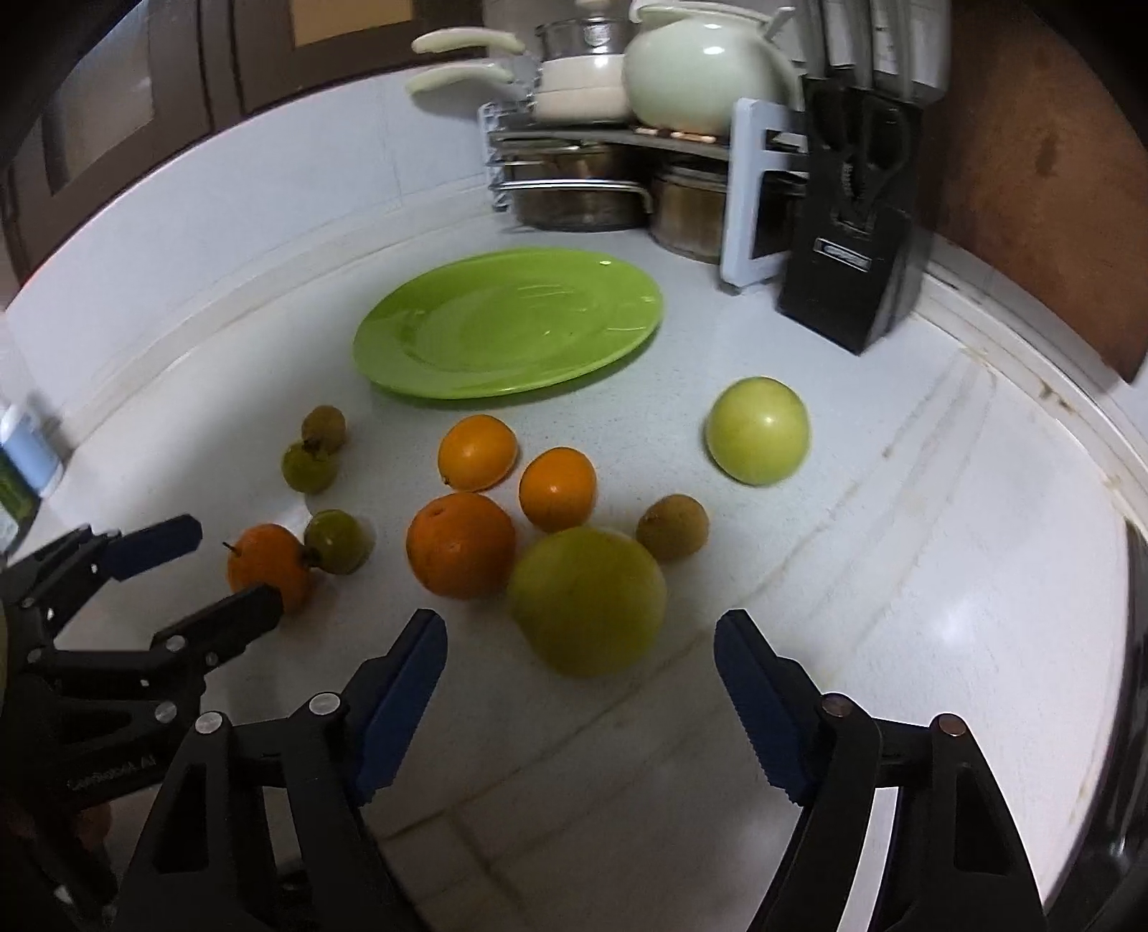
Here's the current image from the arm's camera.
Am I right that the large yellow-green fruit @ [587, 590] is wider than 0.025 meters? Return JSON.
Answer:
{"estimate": true}
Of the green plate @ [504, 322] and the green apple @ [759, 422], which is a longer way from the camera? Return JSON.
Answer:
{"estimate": "green plate"}
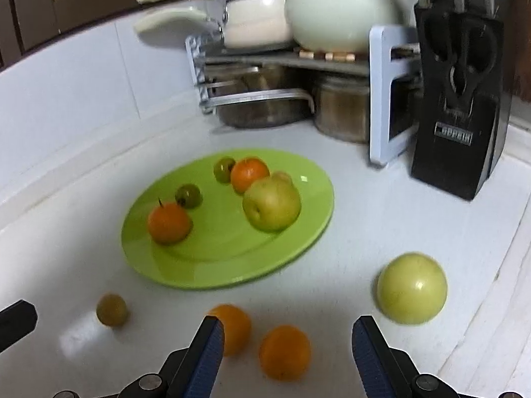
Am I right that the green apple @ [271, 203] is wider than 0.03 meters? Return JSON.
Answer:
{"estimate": true}
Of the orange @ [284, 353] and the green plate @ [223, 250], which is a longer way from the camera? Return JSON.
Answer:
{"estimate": "green plate"}
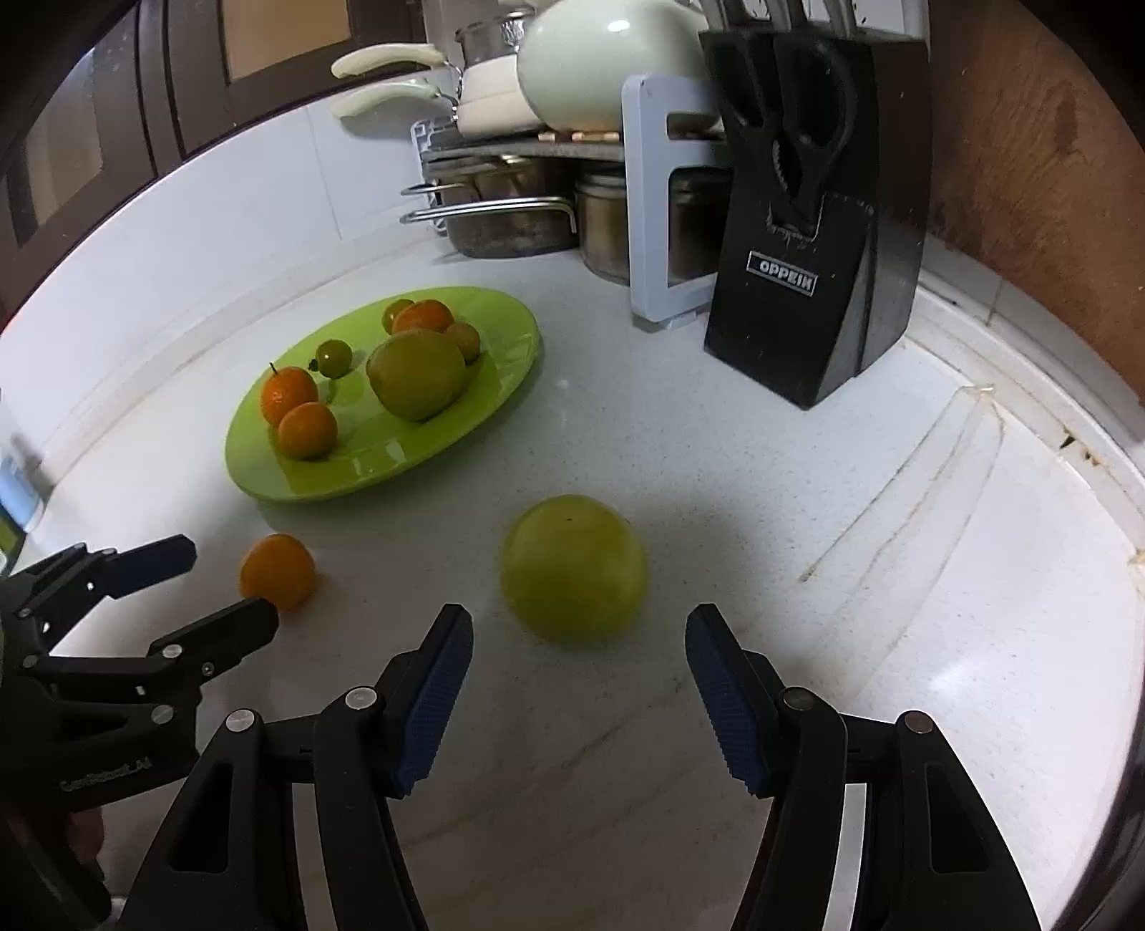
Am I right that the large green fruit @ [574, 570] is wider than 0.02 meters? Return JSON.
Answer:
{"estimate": true}
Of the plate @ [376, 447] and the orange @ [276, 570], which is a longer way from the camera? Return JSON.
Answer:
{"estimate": "plate"}
